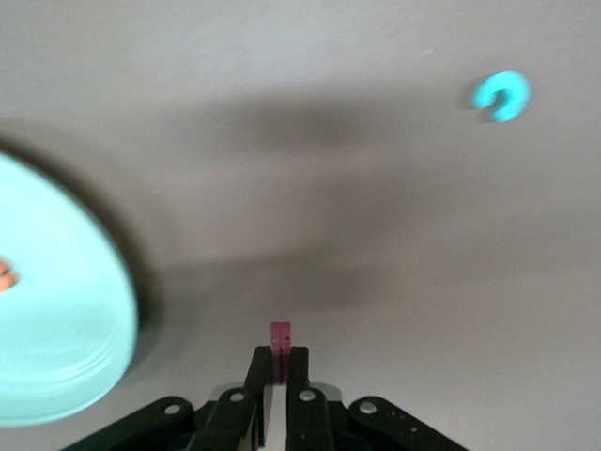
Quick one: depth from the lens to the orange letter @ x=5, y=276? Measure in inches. 8.7 in
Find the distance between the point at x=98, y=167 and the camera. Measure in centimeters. 20.5 cm
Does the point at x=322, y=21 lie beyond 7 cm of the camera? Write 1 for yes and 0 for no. 1
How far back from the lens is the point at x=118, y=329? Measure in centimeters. 22.9 cm
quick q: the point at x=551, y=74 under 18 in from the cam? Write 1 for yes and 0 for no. 1
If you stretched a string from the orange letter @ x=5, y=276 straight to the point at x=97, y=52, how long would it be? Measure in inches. 5.8 in
